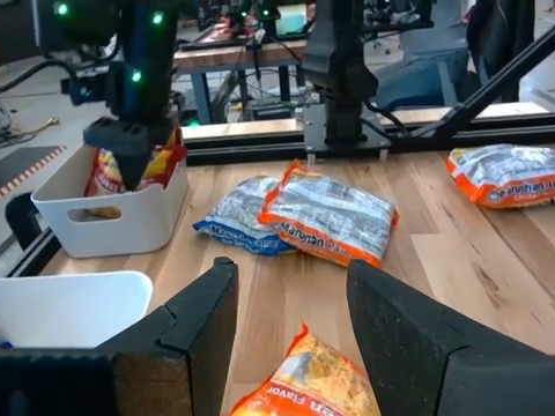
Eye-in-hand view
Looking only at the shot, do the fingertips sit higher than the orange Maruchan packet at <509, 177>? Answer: nope
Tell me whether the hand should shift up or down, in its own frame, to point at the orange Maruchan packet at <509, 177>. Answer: down
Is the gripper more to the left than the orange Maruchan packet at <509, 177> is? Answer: yep
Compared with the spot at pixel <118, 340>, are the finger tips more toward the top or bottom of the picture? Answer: top
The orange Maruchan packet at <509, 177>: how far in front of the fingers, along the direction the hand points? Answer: 30.2cm
